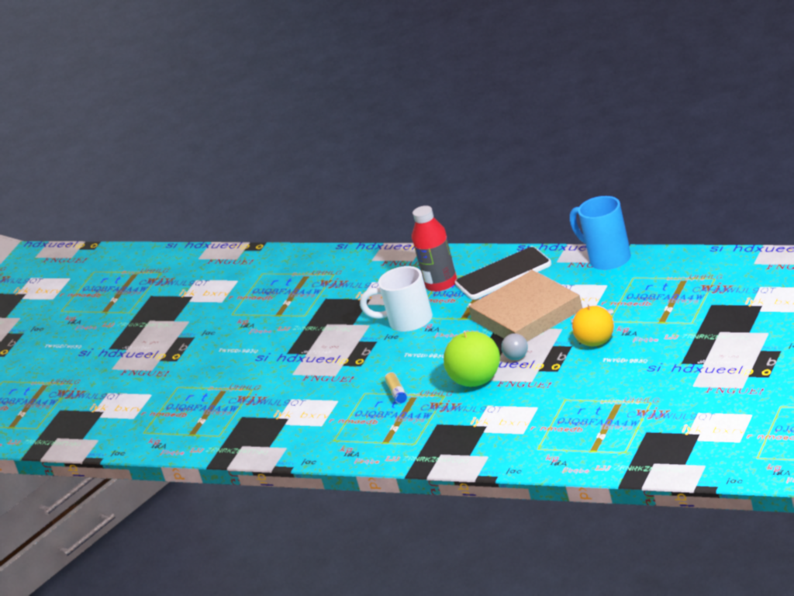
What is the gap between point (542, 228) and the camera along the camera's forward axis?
20.305ft

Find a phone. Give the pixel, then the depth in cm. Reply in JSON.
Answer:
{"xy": [502, 272], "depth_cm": 429.2}

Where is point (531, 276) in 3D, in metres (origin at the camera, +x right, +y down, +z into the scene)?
(0.209, -0.033, 4.221)

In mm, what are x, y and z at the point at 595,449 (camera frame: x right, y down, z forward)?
(280, 214, 3834)

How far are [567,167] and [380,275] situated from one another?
2.08m

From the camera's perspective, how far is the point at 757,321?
158.16 inches

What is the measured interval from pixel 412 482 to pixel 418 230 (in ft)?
1.73

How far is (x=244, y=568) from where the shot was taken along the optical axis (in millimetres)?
5330

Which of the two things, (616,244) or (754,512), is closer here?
(616,244)

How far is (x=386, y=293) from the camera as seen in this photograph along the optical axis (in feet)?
13.78

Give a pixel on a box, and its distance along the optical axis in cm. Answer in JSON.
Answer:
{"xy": [526, 306], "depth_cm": 414.9}

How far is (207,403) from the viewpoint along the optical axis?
418.1 cm

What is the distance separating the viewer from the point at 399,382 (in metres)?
4.08

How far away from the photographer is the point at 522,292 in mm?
4187

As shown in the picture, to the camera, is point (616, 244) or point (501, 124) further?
point (501, 124)

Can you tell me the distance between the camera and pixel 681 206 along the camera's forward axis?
612.9 cm

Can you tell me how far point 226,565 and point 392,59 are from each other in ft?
7.00

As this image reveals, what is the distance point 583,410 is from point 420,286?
404mm

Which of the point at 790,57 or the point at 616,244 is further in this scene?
the point at 790,57
